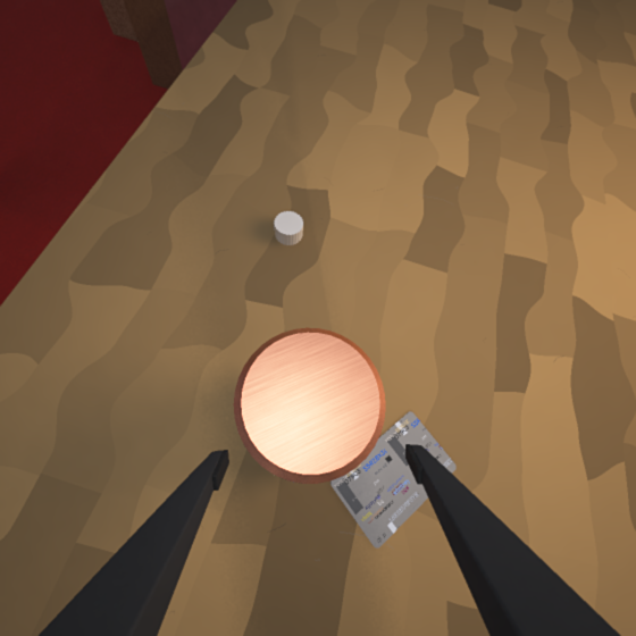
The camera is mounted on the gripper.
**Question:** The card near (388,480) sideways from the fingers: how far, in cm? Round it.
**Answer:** right by 6cm

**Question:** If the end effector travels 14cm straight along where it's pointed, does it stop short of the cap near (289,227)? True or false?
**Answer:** true

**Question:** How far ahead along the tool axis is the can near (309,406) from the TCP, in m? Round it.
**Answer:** around 0.03m

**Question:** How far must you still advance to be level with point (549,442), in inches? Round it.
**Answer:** around 5in

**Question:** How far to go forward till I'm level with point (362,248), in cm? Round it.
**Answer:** around 21cm

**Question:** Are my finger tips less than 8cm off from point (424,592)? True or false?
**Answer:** false

